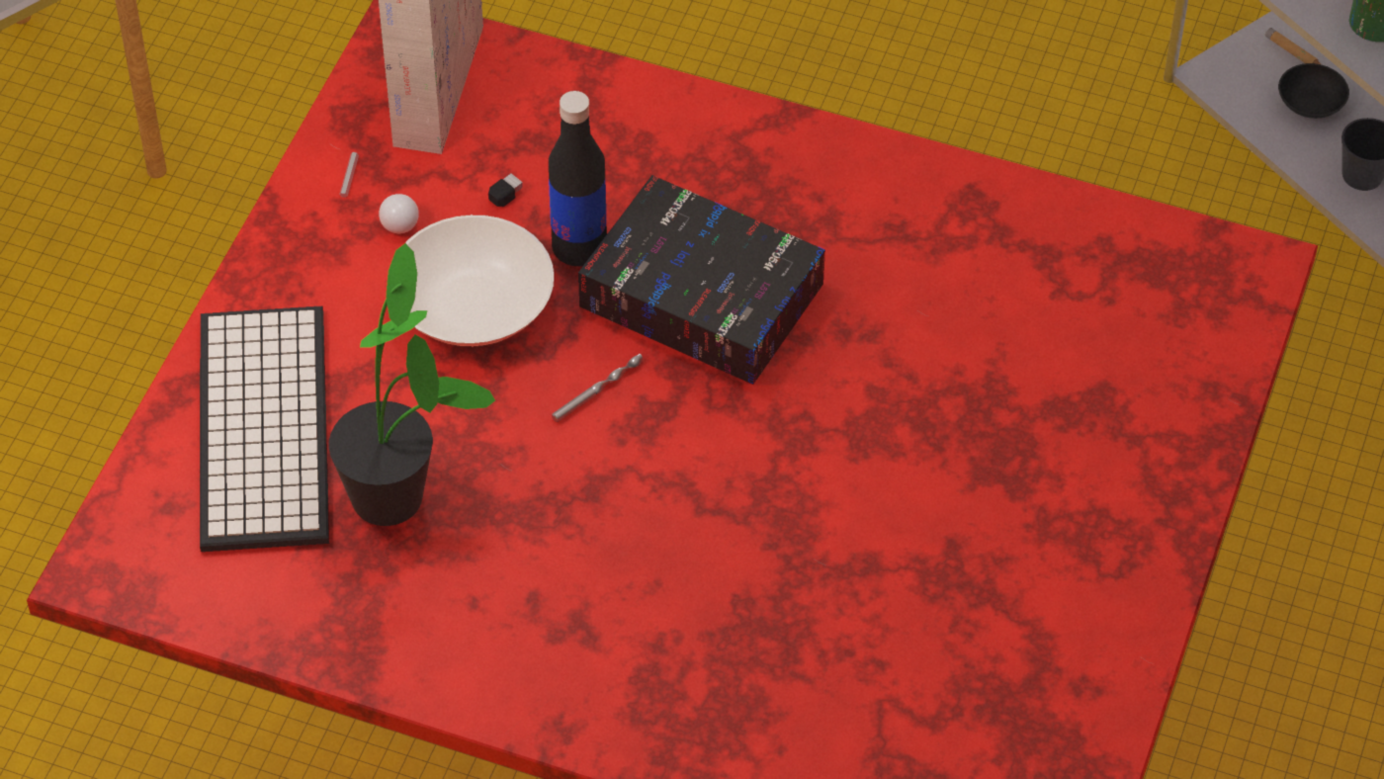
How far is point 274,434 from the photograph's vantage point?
3566 mm

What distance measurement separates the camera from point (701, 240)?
366.9 centimetres

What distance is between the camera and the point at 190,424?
11.793 feet

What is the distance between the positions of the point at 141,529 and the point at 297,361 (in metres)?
0.251

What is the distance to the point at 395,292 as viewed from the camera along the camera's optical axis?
3292 mm

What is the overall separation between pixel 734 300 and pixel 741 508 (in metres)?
0.233

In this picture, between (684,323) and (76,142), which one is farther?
(76,142)

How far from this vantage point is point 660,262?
11.978 ft

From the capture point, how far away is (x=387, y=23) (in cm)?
366.6

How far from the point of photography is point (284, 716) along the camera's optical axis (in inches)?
174.43

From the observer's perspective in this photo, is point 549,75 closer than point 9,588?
Yes

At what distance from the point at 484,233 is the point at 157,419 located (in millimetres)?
405

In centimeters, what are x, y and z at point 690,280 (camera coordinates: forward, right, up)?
(363.6, -0.2, 11.5)

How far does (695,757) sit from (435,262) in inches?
26.26

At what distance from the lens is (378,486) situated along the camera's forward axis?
11.278 ft

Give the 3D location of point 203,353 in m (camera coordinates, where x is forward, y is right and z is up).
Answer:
(3.633, -0.514, 0.038)

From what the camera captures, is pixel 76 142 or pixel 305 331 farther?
pixel 76 142
